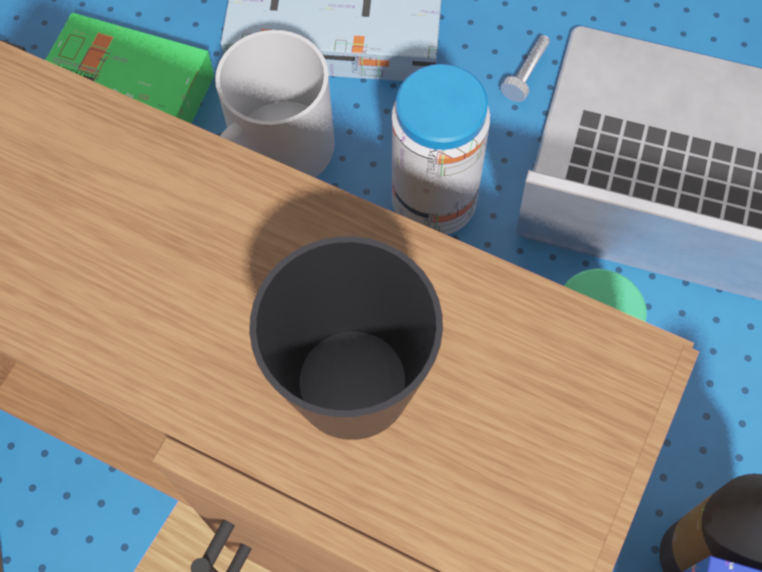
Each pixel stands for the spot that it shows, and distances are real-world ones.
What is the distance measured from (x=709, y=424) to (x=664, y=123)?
26.3cm

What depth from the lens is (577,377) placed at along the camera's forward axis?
53.9cm

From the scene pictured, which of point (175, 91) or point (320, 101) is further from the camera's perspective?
point (175, 91)

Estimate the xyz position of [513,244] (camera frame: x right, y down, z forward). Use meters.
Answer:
(0.109, -0.034, 0.871)

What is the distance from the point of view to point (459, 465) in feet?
1.711

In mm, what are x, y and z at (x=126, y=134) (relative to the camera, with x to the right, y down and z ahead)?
(-145, -86, 599)

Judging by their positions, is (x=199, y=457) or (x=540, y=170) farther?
(x=540, y=170)

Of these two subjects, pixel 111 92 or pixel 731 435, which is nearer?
pixel 111 92

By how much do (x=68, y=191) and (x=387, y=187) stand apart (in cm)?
35.8

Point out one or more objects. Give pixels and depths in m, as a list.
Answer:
- mug (278, 92): 0.910 m
- cup (347, 333): 0.546 m

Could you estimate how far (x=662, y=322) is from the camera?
0.842 meters

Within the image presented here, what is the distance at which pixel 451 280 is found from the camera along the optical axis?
56.1 centimetres

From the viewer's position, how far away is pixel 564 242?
0.843 m

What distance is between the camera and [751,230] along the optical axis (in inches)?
25.79

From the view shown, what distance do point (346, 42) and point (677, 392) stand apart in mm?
489

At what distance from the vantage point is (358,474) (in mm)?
520

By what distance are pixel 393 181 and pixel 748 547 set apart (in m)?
0.384

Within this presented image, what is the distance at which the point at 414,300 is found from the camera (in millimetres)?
488
